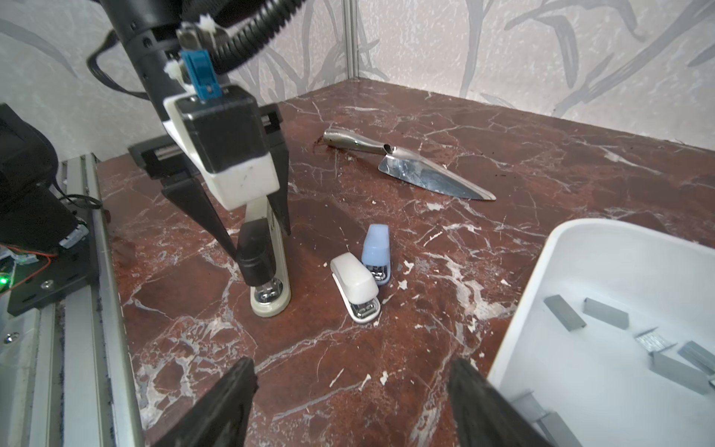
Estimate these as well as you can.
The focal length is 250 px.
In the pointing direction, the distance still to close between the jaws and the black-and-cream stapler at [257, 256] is 0.113 m.
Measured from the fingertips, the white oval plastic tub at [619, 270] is 0.242 m away.
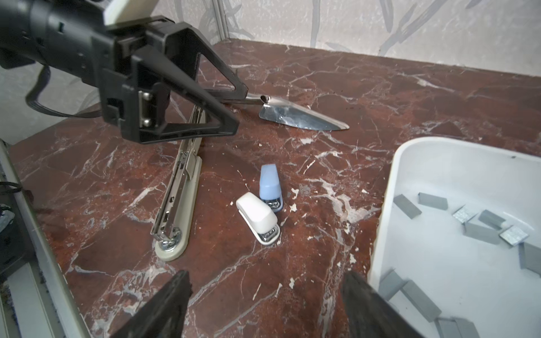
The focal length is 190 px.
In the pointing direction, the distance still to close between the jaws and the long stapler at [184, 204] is 0.150 m.
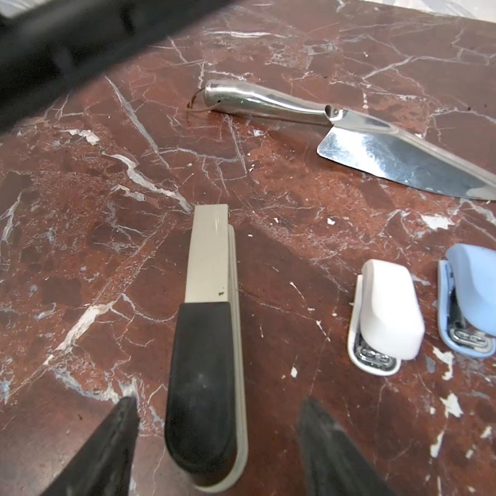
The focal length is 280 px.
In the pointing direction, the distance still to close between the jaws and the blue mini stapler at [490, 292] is 0.058 m.
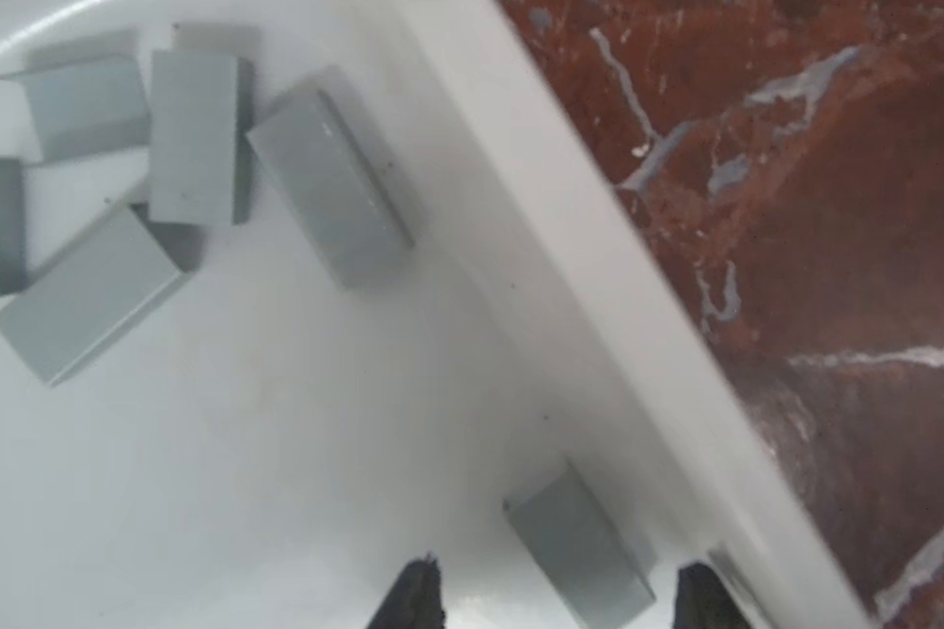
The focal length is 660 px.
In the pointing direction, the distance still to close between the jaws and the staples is 0.032 m.
